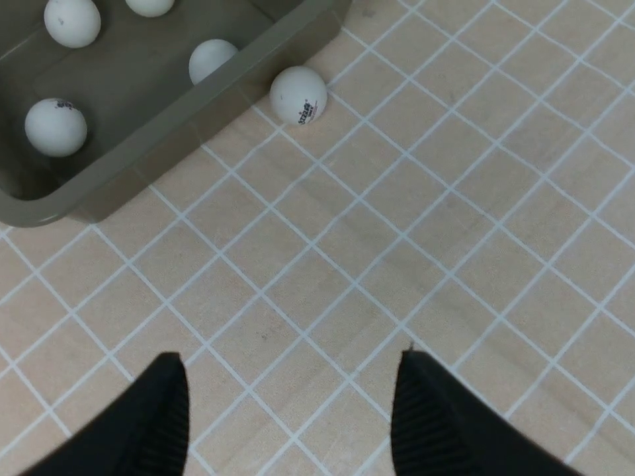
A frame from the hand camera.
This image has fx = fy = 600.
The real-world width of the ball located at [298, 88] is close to 3.8 centimeters.
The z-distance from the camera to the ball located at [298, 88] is 40.0 centimeters.
